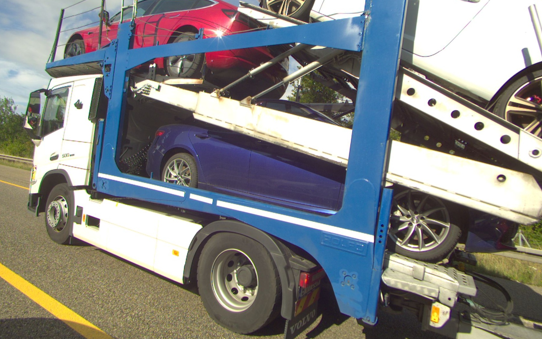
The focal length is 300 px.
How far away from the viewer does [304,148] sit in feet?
9.21

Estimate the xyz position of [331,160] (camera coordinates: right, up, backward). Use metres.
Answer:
(0.54, 0.08, -2.70)

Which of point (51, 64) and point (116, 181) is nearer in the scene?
point (116, 181)

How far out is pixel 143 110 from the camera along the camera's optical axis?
5008mm

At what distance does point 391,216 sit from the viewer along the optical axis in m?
2.25

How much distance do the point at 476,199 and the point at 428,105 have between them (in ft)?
2.40

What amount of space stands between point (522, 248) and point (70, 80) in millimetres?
6281

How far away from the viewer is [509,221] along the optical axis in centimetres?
216

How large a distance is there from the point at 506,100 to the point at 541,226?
0.94 m

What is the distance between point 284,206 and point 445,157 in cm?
144

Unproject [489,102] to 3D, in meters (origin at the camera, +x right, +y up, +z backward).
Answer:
(1.75, 0.51, -2.45)

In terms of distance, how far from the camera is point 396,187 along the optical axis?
7.36ft

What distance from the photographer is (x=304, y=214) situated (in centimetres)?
262

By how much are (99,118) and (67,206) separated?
155cm

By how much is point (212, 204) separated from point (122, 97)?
2107mm

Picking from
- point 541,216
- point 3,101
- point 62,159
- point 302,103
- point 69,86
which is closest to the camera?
point 541,216

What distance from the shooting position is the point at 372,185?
7.62 ft

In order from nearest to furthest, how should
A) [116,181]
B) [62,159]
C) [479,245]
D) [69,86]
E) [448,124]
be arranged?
1. [479,245]
2. [448,124]
3. [116,181]
4. [62,159]
5. [69,86]

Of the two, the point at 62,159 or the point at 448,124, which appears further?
the point at 62,159

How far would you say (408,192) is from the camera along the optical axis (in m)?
2.24

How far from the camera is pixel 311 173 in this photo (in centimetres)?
295

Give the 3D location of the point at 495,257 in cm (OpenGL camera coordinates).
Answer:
(167, -63, -224)

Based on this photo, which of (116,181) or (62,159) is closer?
(116,181)
